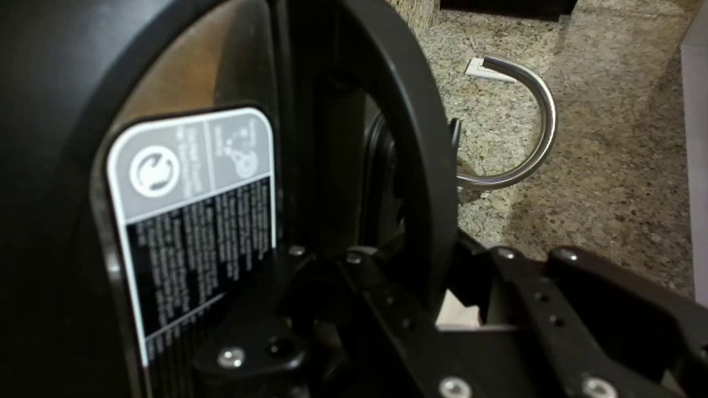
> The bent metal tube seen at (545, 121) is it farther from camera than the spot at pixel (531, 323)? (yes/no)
yes
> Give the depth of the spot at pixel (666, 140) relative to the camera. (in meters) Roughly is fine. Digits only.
0.74
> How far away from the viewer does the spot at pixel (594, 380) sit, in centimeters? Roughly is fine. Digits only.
8
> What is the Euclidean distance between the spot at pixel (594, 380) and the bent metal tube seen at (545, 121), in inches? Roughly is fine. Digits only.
24
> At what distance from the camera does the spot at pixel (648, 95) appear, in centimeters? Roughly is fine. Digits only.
82
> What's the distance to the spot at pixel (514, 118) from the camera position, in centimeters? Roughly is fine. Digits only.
82
